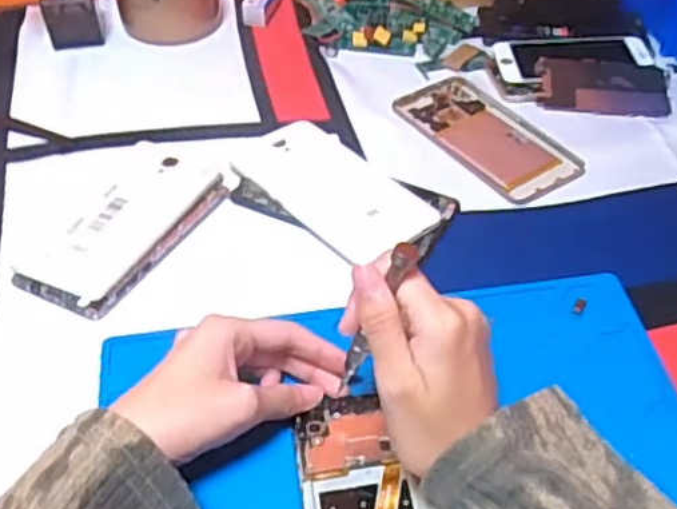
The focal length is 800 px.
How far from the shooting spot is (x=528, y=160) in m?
0.60

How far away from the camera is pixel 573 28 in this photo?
2.407 ft

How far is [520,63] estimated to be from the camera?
690mm

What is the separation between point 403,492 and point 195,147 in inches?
12.41

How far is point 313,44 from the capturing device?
0.73 metres

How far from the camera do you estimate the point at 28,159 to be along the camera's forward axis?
2.017ft

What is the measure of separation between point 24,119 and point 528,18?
432mm

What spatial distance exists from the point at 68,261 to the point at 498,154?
1.028ft

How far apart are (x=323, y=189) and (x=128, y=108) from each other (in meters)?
0.20

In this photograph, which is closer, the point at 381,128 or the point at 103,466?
the point at 103,466

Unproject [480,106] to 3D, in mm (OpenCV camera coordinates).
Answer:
(116, -121, 657)

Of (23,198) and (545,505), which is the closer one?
(545,505)

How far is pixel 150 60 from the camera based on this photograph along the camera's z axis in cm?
72.4

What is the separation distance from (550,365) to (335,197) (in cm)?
19.2

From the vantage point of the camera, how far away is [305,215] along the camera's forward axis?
0.56 m

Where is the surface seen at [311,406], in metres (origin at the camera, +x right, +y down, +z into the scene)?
(-0.014, 0.083, 0.435)

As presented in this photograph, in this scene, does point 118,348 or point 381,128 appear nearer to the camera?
point 118,348

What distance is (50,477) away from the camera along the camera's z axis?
0.34m

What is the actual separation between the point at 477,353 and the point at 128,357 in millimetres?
220

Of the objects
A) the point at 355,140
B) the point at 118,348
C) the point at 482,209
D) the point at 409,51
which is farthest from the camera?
the point at 409,51

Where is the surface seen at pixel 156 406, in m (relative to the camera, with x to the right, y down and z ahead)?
(-0.084, 0.071, 0.378)

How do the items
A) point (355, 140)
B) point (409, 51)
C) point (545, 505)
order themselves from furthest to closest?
1. point (409, 51)
2. point (355, 140)
3. point (545, 505)

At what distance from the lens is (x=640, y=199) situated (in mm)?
569
